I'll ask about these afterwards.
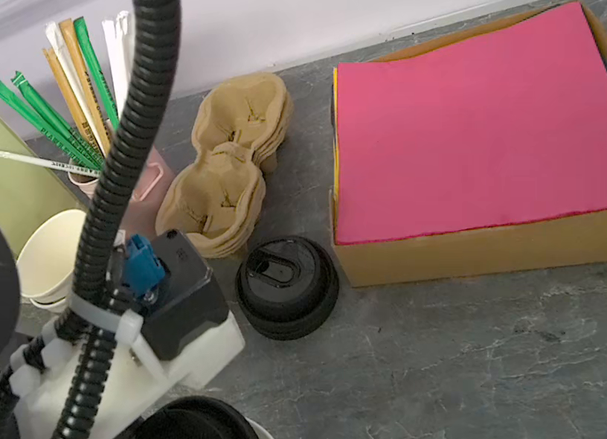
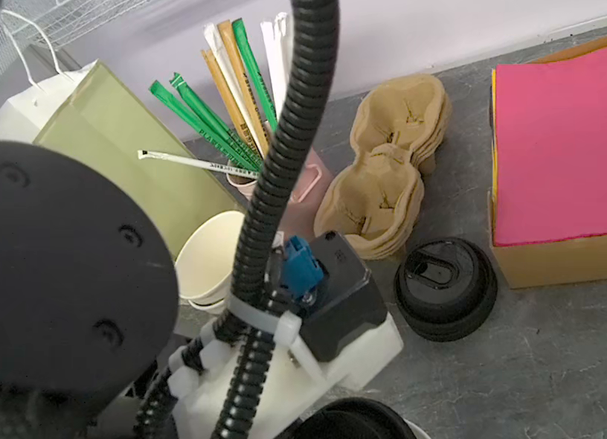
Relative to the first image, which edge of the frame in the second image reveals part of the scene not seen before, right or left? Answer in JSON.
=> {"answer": "left"}
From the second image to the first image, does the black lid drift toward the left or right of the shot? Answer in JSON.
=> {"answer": "left"}
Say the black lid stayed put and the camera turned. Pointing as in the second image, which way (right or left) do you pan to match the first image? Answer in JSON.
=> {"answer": "right"}
